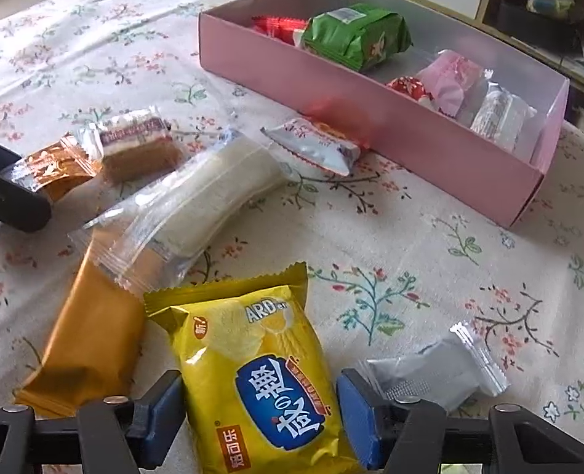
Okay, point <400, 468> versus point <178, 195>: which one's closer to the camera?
Point <400, 468>
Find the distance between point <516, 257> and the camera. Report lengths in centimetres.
23.9 centimeters
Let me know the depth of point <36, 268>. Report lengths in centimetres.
18.7 centimeters
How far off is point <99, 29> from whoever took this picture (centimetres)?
37.7 centimeters
